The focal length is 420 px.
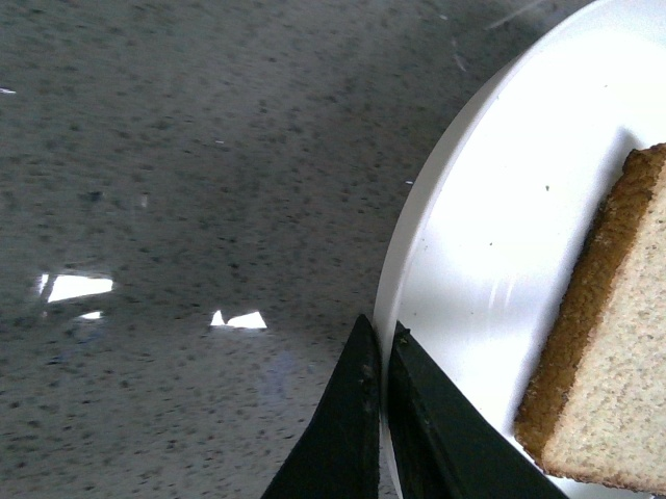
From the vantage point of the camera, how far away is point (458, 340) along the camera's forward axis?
11.7cm

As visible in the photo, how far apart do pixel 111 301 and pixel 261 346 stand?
0.052m

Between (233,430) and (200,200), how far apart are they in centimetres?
8.4

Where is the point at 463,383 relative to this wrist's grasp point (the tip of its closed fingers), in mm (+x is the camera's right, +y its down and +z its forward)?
(28, 19, 21)

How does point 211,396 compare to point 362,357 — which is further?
point 211,396

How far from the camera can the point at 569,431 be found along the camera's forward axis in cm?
11.4

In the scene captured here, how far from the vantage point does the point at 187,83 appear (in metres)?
0.133

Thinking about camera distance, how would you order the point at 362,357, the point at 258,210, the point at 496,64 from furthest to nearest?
the point at 496,64 > the point at 258,210 > the point at 362,357

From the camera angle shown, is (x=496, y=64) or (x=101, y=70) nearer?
(x=101, y=70)

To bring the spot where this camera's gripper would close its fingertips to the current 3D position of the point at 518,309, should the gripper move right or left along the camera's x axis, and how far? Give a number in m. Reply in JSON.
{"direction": "right", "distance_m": 0.045}

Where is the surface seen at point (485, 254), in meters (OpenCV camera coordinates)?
(0.042, 0.000, 0.114)

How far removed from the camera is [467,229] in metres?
0.110

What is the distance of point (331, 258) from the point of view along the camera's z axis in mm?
159

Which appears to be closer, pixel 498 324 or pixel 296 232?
pixel 498 324

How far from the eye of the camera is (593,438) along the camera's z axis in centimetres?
10.7

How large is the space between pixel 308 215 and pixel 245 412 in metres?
0.076

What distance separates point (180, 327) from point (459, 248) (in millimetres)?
93

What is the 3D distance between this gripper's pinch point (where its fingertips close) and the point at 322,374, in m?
0.070

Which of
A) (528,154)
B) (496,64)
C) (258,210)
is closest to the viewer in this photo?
(528,154)

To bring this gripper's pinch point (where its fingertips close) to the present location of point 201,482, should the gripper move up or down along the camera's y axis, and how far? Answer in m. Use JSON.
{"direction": "down", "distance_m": 0.063}

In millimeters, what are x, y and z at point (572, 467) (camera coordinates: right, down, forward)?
(68, 60, 117)

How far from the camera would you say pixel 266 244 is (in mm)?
149

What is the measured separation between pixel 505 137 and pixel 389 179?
0.061 m

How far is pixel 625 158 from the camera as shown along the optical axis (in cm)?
13.2

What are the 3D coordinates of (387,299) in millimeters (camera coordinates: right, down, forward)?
(11, 9, 84)

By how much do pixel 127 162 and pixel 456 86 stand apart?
0.132 metres

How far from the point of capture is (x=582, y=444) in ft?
0.382
